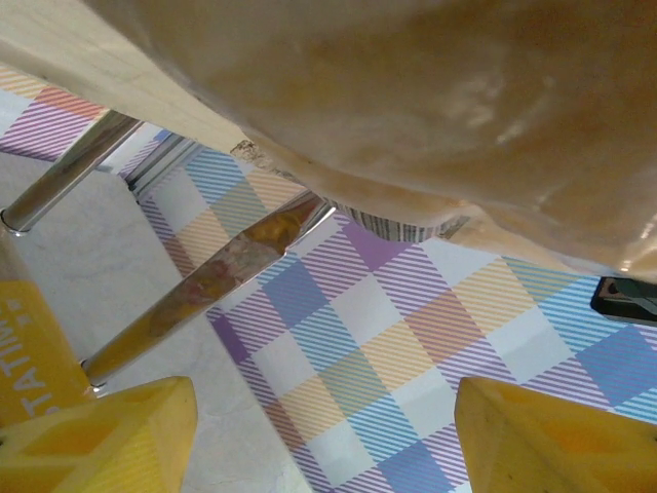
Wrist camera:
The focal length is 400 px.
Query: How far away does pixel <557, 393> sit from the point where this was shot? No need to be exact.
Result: 58 centimeters
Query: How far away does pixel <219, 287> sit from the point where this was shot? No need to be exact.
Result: 30 centimeters
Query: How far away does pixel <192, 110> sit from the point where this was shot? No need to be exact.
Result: 9 centimeters
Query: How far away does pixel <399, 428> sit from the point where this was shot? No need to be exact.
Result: 65 centimeters
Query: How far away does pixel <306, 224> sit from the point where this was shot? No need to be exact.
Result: 29 centimeters
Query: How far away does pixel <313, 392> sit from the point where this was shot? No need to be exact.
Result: 68 centimeters
